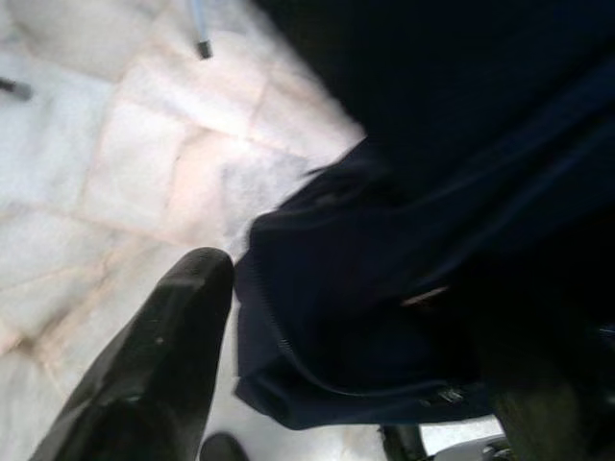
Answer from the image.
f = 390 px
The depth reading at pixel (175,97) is 80.1 centimeters.
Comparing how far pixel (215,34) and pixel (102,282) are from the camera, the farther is pixel (215,34).
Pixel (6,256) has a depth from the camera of 64.3 centimeters.
